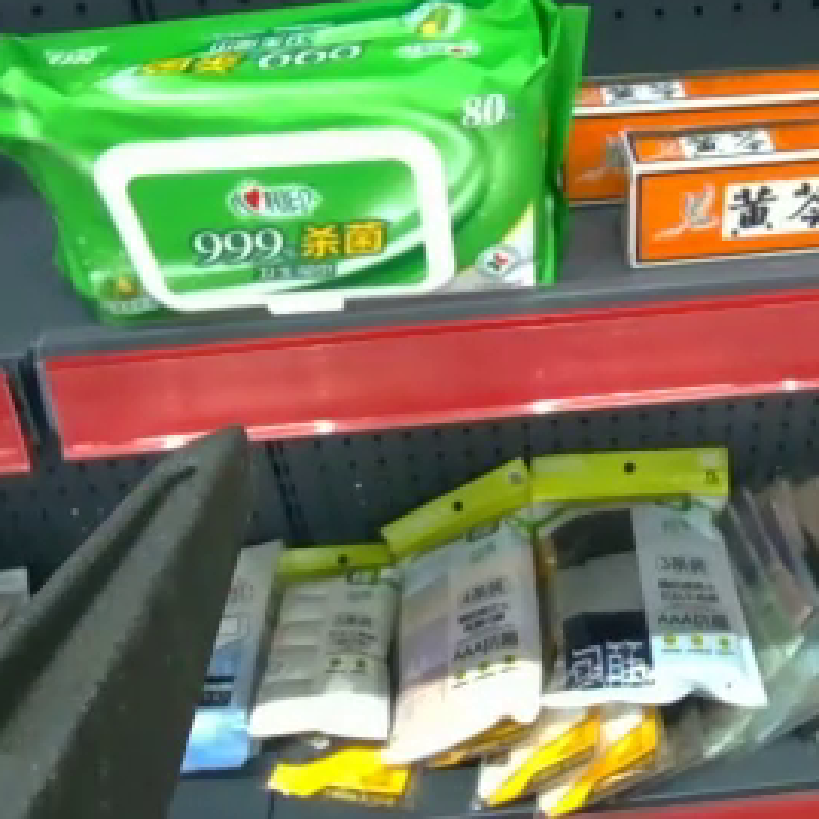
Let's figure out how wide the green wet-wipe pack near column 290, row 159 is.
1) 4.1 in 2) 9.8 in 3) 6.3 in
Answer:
1
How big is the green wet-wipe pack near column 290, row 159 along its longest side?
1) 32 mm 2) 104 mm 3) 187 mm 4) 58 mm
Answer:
3
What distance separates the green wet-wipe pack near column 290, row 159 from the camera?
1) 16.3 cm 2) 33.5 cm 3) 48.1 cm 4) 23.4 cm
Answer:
2
